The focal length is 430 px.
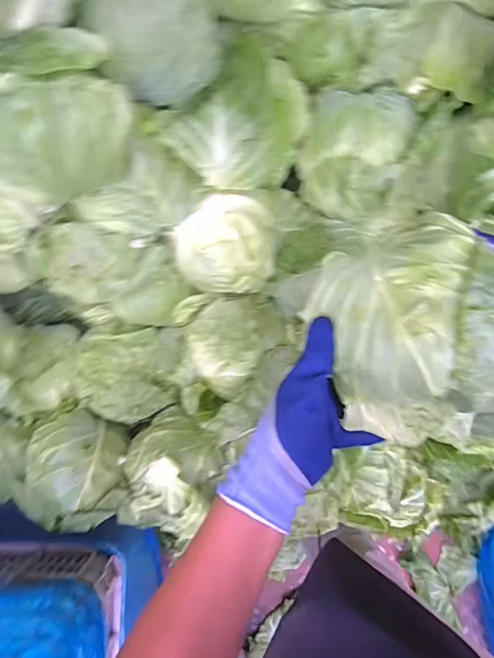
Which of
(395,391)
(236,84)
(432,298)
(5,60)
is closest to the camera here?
(432,298)

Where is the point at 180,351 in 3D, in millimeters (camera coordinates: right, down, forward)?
(-114, 40, 745)

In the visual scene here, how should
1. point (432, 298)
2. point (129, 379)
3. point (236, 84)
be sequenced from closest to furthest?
1. point (432, 298)
2. point (236, 84)
3. point (129, 379)

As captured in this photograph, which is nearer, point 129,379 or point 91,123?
point 91,123

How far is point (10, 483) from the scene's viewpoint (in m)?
0.679

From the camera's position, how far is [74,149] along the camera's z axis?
1.420 ft

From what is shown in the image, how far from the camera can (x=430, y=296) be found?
0.310m

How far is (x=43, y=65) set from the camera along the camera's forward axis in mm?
395

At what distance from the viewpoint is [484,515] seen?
0.675 metres

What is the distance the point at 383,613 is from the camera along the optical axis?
54.4 centimetres

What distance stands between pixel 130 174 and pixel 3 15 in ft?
0.588

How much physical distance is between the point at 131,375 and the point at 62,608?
1.093 ft

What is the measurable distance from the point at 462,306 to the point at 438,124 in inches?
14.88

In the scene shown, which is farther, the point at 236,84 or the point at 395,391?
the point at 236,84

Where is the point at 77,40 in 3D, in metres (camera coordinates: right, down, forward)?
(-0.165, -0.281, 0.422)

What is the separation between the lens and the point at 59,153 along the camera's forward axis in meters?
0.426

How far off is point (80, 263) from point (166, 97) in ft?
0.775

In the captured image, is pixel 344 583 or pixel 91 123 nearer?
pixel 91 123

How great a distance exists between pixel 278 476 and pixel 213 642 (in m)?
0.120

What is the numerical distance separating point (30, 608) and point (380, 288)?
2.009 feet

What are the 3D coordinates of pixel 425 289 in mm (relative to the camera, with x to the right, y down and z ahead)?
(128, -28, 311)

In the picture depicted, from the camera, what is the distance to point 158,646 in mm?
287

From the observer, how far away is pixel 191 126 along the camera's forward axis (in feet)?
1.763
